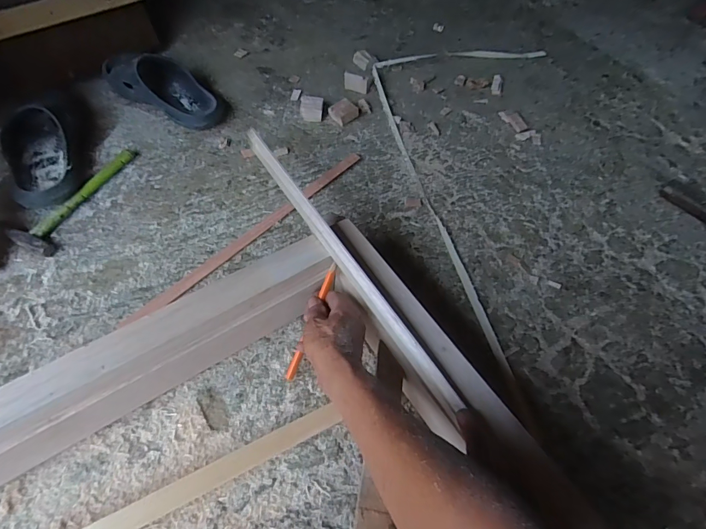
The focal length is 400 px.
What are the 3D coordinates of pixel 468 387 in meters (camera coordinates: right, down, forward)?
(0.125, 0.133, 0.437)

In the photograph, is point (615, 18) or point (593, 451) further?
point (615, 18)

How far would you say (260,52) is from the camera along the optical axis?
0.953 m

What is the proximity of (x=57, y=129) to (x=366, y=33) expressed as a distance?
0.728m

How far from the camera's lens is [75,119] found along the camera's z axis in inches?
30.16

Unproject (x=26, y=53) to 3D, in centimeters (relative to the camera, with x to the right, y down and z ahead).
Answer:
(-60.8, -39.2, 75.3)

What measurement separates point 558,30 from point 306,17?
66.4 cm

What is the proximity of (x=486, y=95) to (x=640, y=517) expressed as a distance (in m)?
0.803

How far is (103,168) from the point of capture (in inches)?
28.30

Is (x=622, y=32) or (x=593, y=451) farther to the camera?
(x=622, y=32)

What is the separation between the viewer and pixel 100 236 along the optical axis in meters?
0.648

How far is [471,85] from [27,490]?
1.026 m

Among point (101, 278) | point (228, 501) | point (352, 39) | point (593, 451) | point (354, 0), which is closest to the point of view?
point (228, 501)

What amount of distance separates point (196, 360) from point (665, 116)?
3.504 feet

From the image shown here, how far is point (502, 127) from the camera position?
0.850 meters

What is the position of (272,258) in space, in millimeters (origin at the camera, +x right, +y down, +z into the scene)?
(-101, -7, 506)

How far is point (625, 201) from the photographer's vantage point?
29.78 inches

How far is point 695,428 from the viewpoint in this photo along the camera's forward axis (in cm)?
54.5

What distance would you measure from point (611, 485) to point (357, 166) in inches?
24.13

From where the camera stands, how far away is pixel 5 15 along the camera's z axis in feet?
2.340

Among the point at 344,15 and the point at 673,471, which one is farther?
the point at 344,15

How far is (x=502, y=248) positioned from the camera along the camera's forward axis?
687mm

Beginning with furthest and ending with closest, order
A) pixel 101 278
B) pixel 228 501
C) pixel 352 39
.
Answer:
pixel 352 39, pixel 101 278, pixel 228 501
